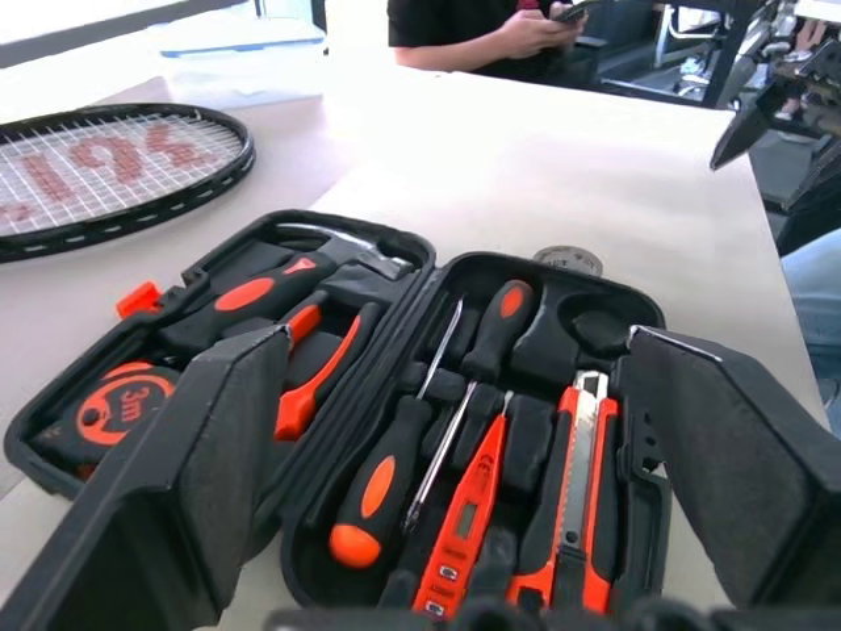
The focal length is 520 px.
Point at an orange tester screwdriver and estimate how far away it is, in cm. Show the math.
Location: (456, 548)
Opposite edges: (454, 498), (490, 511)
Size in pixels = sqrt((490 - 454)^2 + (511 - 498)^2) = 38 px
Physical size: about 1.6 cm
Distance = focal length * physical size / size in pixels = 520 * 1.6 / 38 = 21.9 cm
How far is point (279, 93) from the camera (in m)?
0.677
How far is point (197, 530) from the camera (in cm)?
6.3
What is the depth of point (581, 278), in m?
0.340
